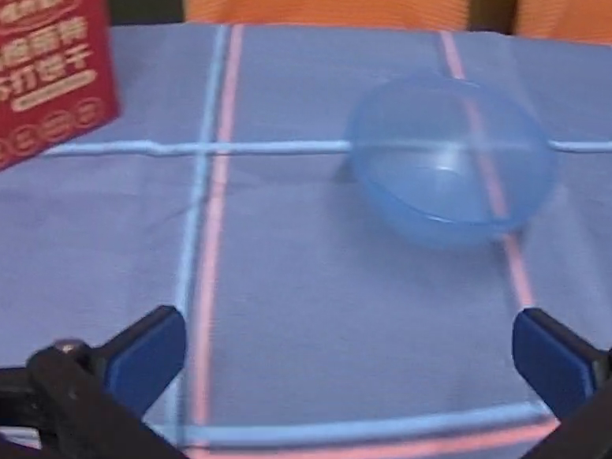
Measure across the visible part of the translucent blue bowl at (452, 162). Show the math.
True span ≈ 10.2 cm
Opposite edges: (348, 163), (555, 155)
Span in the image = √((555 − 348)² + (163 − 155)²) = 207 px
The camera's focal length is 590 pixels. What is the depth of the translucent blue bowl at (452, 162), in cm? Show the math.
Distance = focal length × true span / span in the image = 590 × 10.2 / 207 = 29.1 cm
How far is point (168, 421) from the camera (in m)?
0.204
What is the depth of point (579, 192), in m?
0.314
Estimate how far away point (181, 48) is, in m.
0.368
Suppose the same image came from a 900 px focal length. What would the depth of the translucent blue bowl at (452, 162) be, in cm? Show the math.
Distance = focal length × true span / span in the image = 900 × 10.2 / 207 = 44.3 cm
